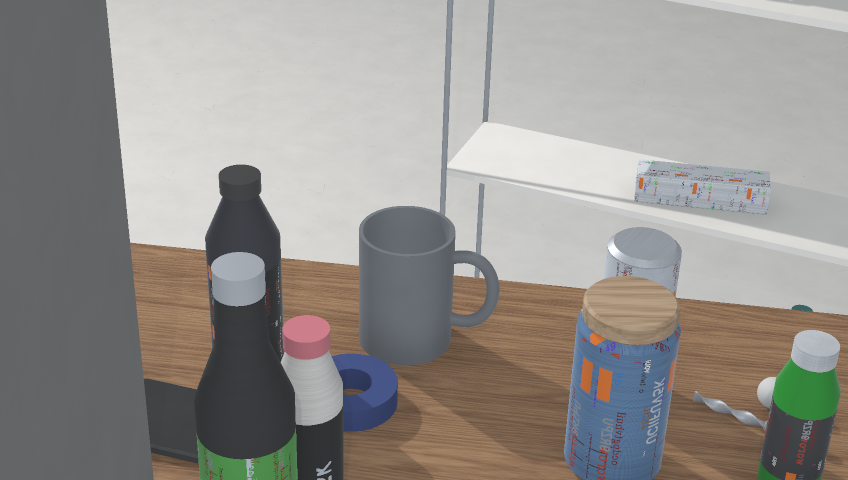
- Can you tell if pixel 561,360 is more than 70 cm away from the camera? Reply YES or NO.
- YES
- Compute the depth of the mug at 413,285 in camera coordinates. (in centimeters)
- Depth: 106.9 cm.
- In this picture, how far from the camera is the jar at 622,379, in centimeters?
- The jar at 622,379 sits about 93.5 cm away.
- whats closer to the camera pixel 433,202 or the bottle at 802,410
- It looks like the bottle at 802,410 is nearer.
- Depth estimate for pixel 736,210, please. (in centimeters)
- About 190.4 cm.
